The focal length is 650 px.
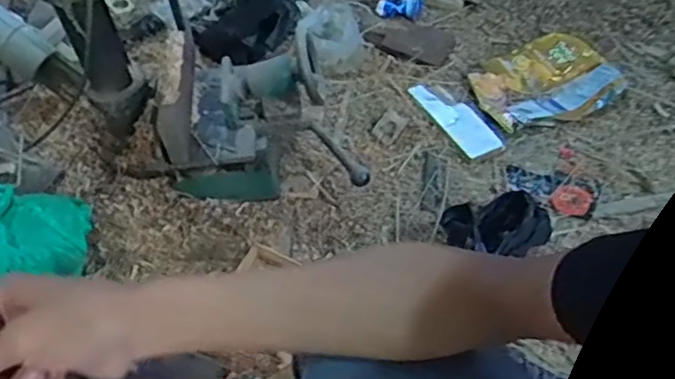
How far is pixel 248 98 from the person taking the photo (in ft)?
3.325

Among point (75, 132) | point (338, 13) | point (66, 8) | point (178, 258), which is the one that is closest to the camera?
point (66, 8)

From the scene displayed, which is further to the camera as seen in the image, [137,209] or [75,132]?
[75,132]

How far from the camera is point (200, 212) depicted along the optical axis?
1.069 metres

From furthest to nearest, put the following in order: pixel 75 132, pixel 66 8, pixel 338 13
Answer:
pixel 338 13 → pixel 75 132 → pixel 66 8

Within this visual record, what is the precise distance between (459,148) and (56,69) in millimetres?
784

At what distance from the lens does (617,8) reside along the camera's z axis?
1.426 m

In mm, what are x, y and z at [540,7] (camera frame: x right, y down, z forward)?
(459, -412, 1478)

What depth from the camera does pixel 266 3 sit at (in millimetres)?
1205

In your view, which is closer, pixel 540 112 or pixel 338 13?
pixel 540 112

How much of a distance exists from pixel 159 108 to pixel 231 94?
0.110 metres

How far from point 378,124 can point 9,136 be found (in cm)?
68.4

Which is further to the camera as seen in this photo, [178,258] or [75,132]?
[75,132]

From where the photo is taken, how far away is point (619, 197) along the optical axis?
1.113 m

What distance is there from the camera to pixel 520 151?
1194 mm

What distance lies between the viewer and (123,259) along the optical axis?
1044 mm

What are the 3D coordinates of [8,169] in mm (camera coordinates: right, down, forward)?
(-547, -33, 1085)

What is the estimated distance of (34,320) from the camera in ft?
1.126

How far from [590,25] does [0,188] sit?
3.919ft

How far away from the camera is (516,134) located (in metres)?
1.226

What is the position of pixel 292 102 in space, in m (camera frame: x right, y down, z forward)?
(-0.070, -0.134, 1.009)

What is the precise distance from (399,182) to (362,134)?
134 millimetres

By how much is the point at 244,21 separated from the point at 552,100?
60.8 centimetres
